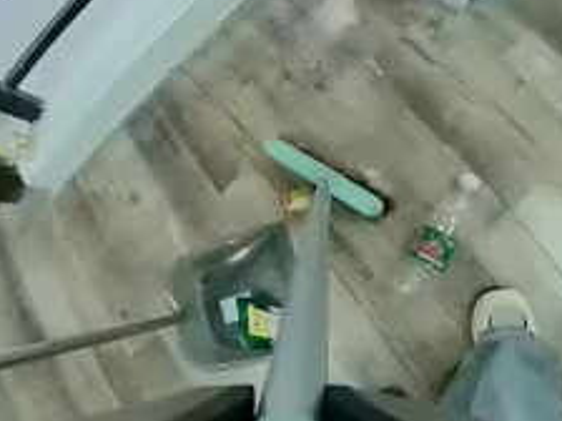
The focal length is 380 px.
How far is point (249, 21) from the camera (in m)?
0.869
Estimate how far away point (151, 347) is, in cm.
82.4
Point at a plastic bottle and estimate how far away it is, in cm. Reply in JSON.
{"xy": [440, 236], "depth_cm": 62.1}
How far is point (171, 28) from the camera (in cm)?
82.6
